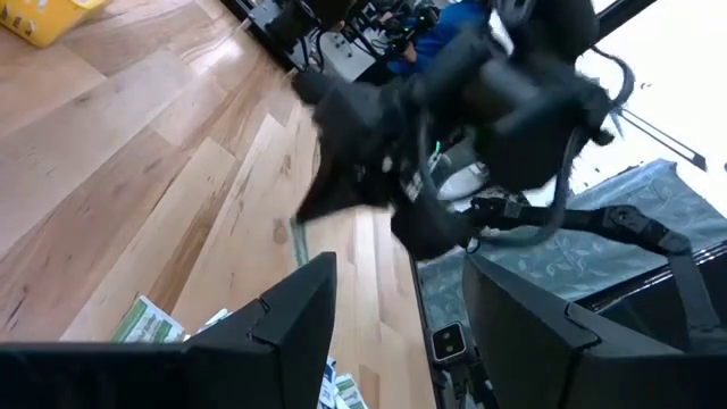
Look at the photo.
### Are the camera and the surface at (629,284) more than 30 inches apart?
Yes

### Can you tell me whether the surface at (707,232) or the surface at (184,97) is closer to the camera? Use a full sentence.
In this photo, of the surface at (707,232) and the surface at (184,97), the one closer to the camera is the surface at (184,97).

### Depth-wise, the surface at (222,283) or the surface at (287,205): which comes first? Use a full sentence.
Of the surface at (222,283) and the surface at (287,205), the shallower in depth is the surface at (222,283).

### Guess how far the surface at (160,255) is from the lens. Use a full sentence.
The range from the camera to the surface at (160,255) is 10 inches.

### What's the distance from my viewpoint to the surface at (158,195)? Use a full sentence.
From the look of it, the surface at (158,195) is 11 inches from the camera.

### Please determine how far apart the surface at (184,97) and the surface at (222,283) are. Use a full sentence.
The 3D distance between the surface at (184,97) and the surface at (222,283) comes to 8 inches.

